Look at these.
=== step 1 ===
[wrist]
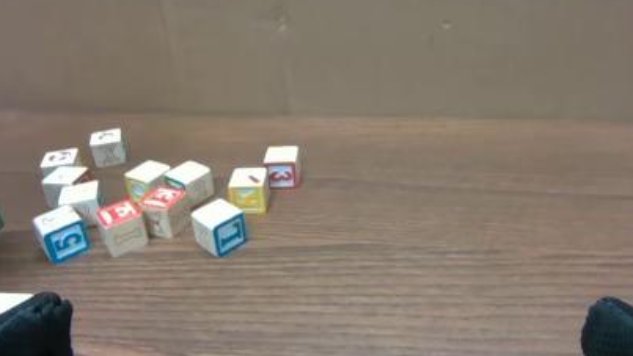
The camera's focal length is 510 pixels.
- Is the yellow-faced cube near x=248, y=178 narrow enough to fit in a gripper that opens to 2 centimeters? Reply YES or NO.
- NO.
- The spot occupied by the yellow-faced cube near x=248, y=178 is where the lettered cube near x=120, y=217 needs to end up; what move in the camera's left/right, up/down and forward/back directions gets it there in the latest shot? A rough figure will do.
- 9 centimeters right, 3 centimeters up and 5 centimeters forward.
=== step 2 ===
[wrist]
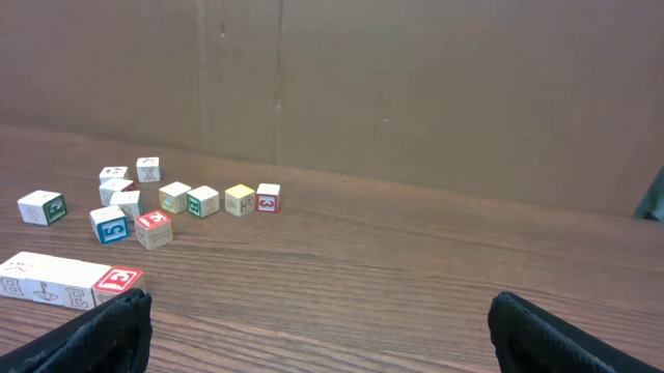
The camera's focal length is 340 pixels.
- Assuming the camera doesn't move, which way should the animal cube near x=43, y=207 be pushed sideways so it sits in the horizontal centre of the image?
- Right.
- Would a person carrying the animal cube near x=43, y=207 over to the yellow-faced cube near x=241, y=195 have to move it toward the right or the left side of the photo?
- Right.
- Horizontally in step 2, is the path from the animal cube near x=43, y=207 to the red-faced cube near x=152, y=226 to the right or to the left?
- Right.
